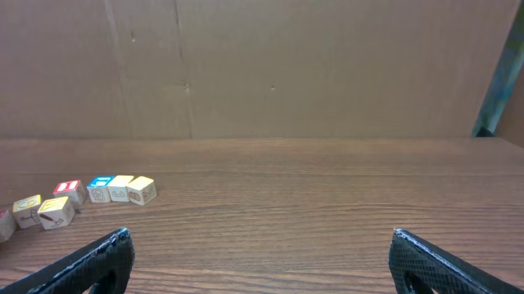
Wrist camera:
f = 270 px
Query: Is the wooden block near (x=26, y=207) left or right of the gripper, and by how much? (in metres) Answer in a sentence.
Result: I need to move sideways to line up with the wooden block near (x=26, y=207), and the move is 0.319 m left.
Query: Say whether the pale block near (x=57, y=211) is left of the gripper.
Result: yes
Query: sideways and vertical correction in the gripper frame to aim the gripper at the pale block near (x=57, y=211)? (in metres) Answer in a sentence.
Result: In gripper coordinates, pointing the fingers straight at the pale block near (x=57, y=211) calls for a shift of 0.275 m left and 0.157 m down.
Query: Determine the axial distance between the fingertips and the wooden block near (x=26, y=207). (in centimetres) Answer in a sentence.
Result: Along the tool axis, the wooden block near (x=26, y=207) sits beyond the tool tip by 21.7 cm.
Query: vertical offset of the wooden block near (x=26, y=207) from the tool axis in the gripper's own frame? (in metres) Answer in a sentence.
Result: The up/down offset of the wooden block near (x=26, y=207) from the tool axis, in the tool frame, is 0.154 m down.
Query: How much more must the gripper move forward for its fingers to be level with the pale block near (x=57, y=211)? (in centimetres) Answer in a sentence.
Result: The remaining forward travel before the fingers are even with the pale block near (x=57, y=211) is 21.3 cm.
